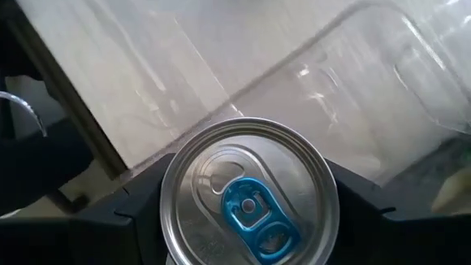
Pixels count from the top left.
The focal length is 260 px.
lateral correction for the can near (249, 202) (meters; positive means right): +0.001
